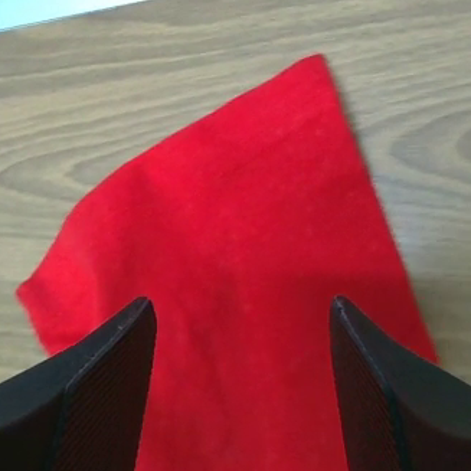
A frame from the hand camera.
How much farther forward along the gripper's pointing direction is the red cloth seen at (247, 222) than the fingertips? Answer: 4.8 cm.
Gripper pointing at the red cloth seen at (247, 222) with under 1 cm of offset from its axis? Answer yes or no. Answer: No.
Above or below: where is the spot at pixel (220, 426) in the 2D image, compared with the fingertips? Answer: Below.
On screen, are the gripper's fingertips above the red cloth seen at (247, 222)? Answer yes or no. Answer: No.
